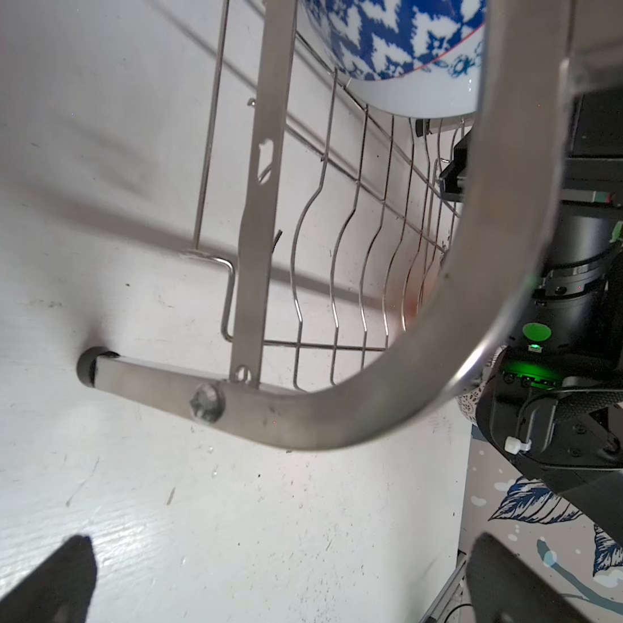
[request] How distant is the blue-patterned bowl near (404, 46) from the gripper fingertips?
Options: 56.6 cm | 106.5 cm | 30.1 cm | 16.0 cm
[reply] 16.0 cm
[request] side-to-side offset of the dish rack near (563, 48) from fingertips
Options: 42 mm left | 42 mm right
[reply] 42 mm right
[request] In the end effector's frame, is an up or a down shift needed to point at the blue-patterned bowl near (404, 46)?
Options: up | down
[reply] up
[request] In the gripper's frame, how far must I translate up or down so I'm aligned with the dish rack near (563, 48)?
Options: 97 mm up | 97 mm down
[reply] 97 mm up
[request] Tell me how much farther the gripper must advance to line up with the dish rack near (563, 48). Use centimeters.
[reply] 0.5 cm
